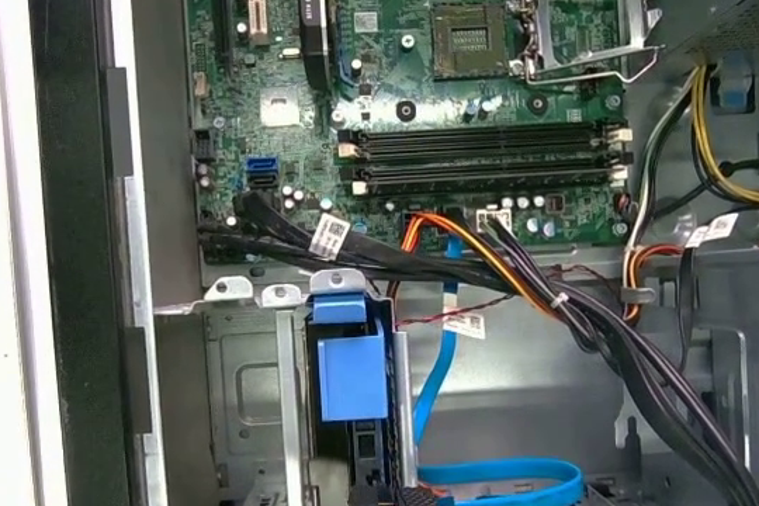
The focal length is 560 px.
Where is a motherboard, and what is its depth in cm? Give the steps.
Position in the image: (360, 89)
Edges: (191, 101), (623, 101)
Apparent span = 623 - 191 = 432 px
Actual span ≈ 24.4 cm
Depth = focal length · actual span / apparent span = 560 · 24.4 / 432 = 31.6 cm
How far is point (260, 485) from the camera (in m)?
0.329
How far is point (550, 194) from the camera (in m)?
0.310
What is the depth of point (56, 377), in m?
0.159
